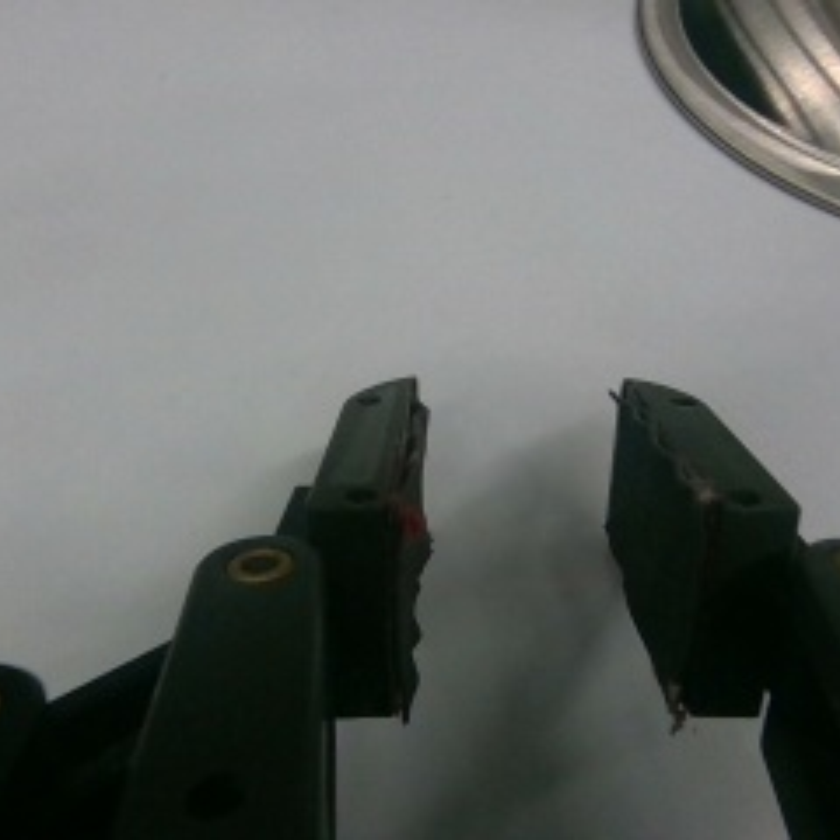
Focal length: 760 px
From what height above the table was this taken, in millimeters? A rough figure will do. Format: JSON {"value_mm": 107}
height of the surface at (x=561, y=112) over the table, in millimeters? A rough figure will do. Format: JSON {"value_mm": 0}
